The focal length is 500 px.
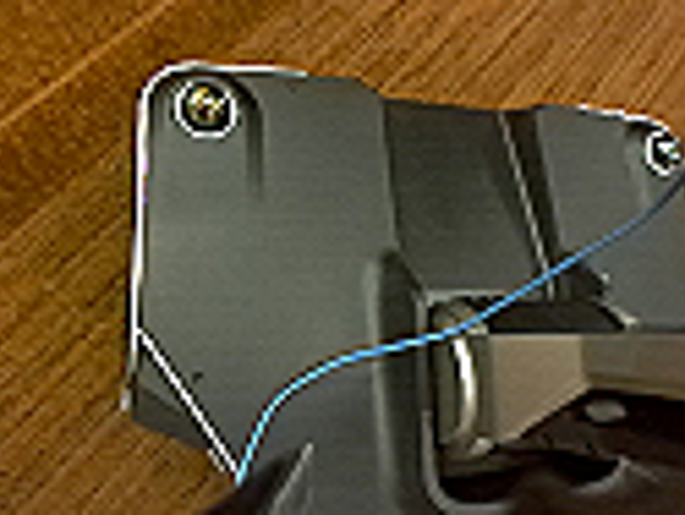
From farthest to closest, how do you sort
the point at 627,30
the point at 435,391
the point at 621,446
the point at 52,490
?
1. the point at 627,30
2. the point at 52,490
3. the point at 435,391
4. the point at 621,446

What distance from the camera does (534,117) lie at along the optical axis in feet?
1.853

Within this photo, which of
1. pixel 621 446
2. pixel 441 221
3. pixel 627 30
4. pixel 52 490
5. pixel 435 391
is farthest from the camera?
pixel 627 30

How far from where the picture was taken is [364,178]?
1.574ft

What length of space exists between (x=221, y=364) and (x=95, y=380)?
1.190ft

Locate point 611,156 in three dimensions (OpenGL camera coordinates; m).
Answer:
(0.328, 0.124, -0.585)

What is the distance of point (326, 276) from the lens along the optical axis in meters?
0.444

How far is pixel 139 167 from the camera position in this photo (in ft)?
1.412

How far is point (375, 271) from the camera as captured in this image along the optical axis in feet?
1.491

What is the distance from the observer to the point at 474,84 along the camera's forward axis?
87.7 centimetres

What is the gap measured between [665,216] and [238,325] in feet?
1.706

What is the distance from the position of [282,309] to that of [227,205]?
4.07 inches

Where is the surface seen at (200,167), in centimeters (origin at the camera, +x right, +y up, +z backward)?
(-12.3, 7.9, -44.3)

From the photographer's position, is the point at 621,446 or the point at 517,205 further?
the point at 517,205

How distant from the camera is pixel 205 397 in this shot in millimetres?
399

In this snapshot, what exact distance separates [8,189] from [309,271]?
1.604 ft

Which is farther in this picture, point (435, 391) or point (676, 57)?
point (676, 57)

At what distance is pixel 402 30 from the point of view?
0.837 meters

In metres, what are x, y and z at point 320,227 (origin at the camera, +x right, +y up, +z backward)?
(-0.019, 0.028, -0.456)

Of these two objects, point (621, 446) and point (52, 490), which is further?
point (52, 490)

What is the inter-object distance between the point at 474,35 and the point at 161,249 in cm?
70.6

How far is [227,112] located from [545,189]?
0.349 metres

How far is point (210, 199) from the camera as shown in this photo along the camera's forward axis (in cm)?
44.0
